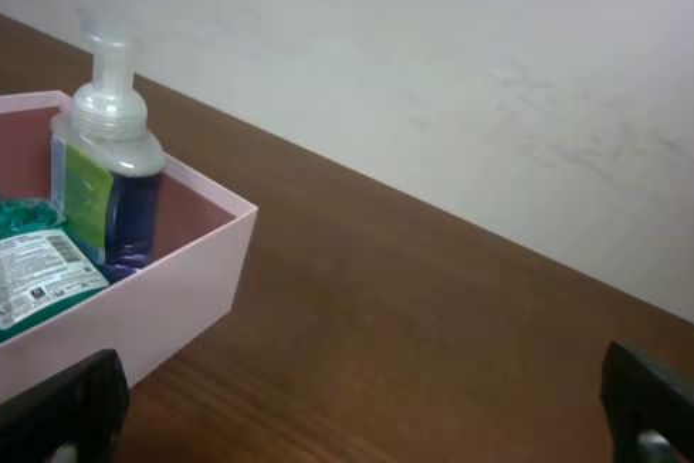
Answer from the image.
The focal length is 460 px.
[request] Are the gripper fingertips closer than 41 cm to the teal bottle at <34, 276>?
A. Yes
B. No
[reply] A
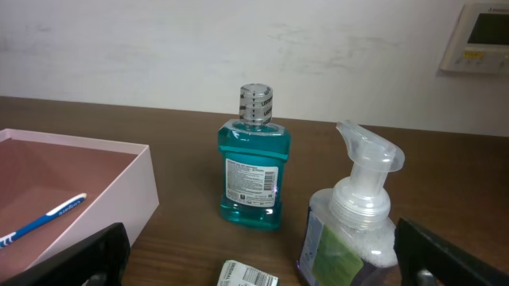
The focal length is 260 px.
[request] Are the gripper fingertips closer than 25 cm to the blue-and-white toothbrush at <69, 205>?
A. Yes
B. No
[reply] B
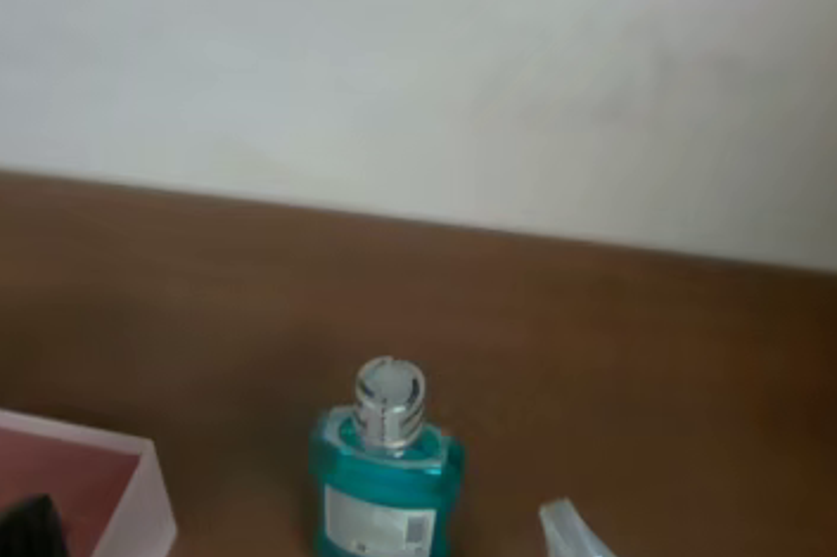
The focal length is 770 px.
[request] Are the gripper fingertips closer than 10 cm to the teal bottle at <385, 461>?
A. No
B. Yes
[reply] A
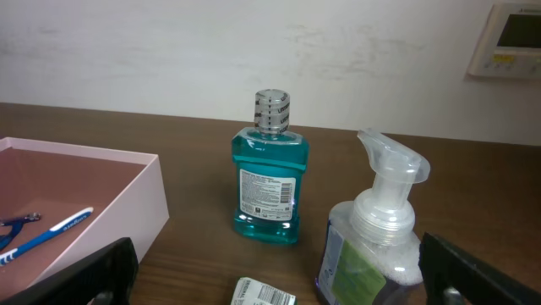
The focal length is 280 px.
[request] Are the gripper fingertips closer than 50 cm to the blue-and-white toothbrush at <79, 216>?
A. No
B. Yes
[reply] B
